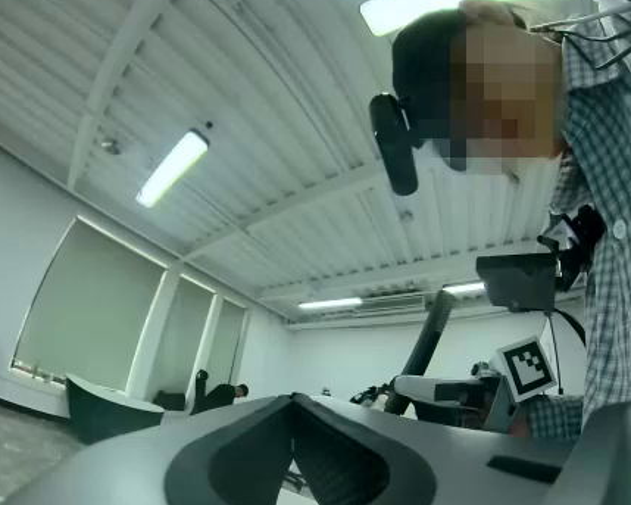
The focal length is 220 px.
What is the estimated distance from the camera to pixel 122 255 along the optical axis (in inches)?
106.33

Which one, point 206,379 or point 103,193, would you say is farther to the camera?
point 206,379

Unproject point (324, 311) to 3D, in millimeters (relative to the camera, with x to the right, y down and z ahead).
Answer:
(218, 1334, 4927)

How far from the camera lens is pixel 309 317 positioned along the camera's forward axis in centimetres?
521.7

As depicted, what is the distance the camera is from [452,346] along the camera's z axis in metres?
3.544

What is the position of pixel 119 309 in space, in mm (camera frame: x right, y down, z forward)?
(-2899, 783, 2466)

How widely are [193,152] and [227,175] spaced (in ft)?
2.293

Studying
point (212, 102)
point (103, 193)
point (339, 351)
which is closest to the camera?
point (212, 102)

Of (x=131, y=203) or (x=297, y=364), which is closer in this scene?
(x=131, y=203)

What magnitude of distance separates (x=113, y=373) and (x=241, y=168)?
3329 mm

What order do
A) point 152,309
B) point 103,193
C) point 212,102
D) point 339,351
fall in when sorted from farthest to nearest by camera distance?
point 339,351 → point 152,309 → point 103,193 → point 212,102

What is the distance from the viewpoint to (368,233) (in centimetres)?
289.6

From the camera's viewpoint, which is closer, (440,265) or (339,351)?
(440,265)

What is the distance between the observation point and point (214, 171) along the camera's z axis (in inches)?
87.02

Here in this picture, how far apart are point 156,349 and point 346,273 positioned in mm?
3382

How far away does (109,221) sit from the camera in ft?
8.427

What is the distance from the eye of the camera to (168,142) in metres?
1.854

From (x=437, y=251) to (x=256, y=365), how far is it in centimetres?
400.6

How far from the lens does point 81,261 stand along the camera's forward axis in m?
2.139

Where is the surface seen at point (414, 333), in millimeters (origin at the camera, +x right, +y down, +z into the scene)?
(1953, 1522, 4015)

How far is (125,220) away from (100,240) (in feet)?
1.823

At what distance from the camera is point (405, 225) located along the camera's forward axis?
2724 mm

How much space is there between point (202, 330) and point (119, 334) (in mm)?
1445
